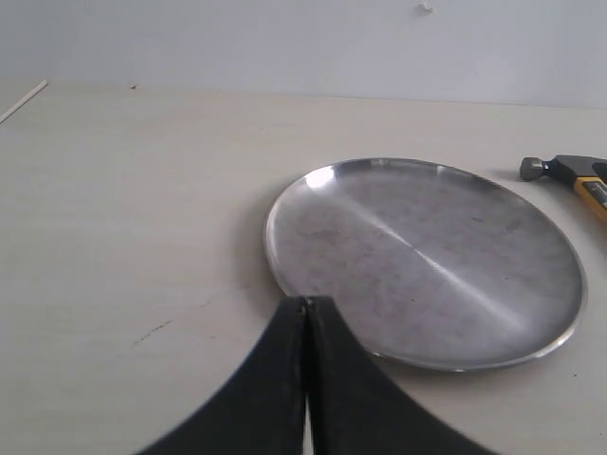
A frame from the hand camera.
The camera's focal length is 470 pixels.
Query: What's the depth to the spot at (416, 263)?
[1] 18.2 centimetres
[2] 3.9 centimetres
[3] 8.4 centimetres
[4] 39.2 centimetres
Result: 4
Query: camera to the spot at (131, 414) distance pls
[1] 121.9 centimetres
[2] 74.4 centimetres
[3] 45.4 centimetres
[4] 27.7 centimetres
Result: 4
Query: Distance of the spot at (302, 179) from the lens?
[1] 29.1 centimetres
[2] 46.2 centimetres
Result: 2
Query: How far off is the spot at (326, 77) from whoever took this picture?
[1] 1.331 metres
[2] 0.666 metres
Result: 2
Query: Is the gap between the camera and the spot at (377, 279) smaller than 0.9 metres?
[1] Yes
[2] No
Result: 1
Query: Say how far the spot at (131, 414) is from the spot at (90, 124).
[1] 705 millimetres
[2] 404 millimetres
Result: 2
